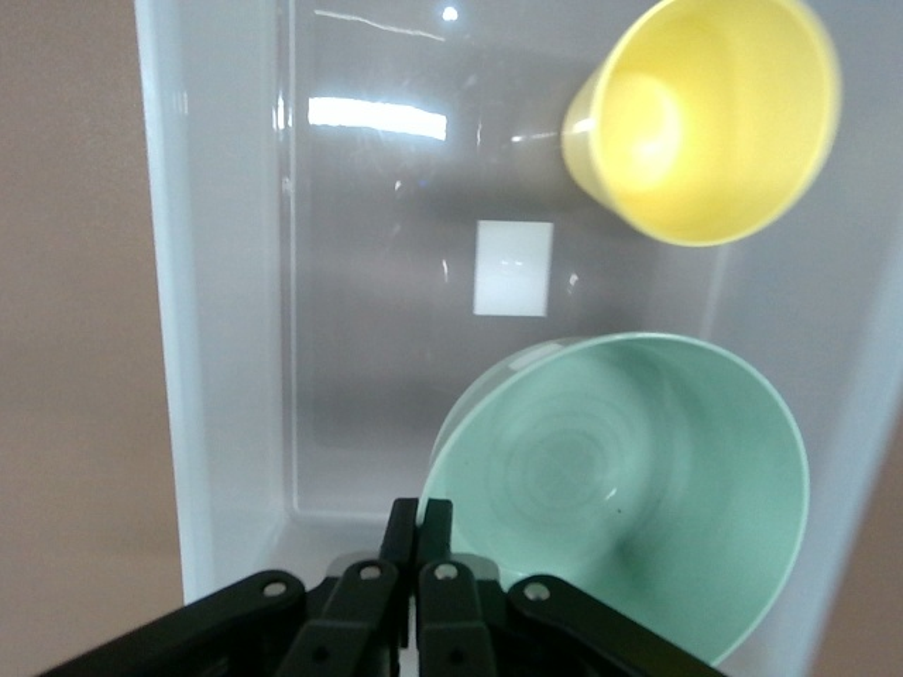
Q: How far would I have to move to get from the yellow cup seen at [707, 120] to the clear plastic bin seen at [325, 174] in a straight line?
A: roughly 16.7 cm
